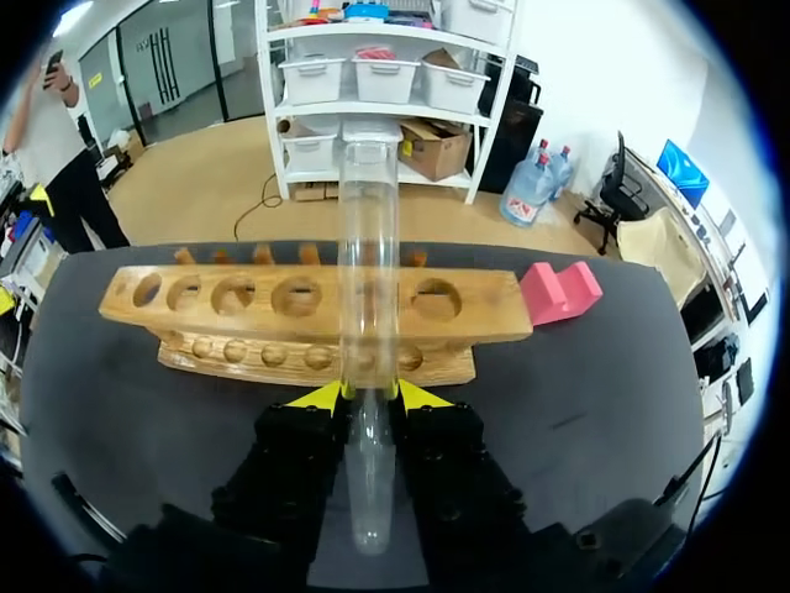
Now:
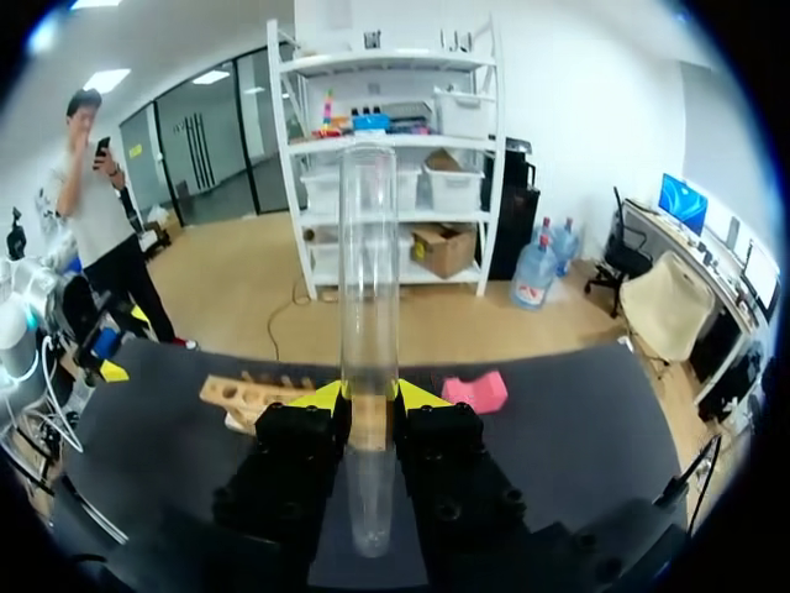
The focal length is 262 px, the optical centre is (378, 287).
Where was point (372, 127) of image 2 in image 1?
[367, 16]
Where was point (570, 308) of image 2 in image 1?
[560, 234]
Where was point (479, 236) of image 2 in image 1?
[473, 143]
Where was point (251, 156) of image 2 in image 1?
[221, 66]
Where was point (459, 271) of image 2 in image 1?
[449, 175]
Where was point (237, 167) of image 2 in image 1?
[206, 80]
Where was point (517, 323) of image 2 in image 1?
[508, 237]
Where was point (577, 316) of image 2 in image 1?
[566, 244]
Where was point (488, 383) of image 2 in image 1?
[578, 274]
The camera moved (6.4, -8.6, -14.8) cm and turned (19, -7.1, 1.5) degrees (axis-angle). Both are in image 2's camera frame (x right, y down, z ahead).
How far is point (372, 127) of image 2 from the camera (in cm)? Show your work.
Match in image 1: (367, 16)
Lens distortion: too large to triangulate
Depth by eye: about 114.0 cm
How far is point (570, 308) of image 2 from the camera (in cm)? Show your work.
Match in image 1: (560, 234)
Lens distortion: too large to triangulate
Depth by eye: about 149.5 cm
